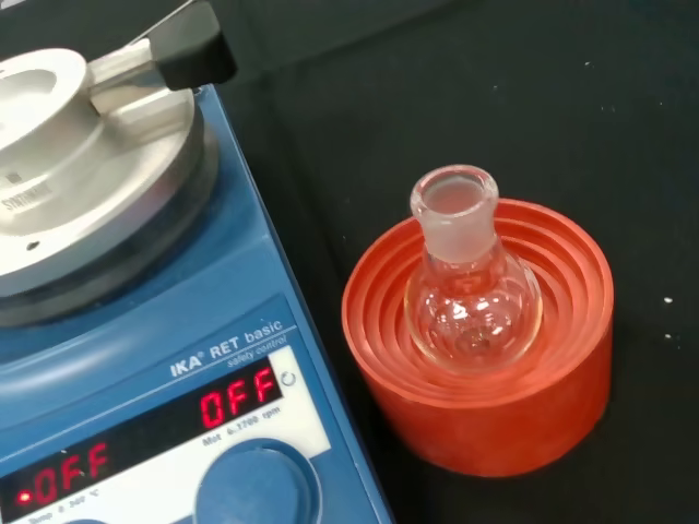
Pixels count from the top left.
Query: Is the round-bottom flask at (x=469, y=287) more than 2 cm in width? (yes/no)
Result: yes
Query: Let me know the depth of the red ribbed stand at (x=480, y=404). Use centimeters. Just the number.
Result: 20.5
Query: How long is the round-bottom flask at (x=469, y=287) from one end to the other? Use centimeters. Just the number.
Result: 7.1
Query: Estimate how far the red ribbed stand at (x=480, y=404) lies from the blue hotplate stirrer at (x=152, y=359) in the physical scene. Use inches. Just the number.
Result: 4.6
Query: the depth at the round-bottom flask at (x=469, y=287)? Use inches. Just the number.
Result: 8.8
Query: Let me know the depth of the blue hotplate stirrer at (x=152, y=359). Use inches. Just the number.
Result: 9.5
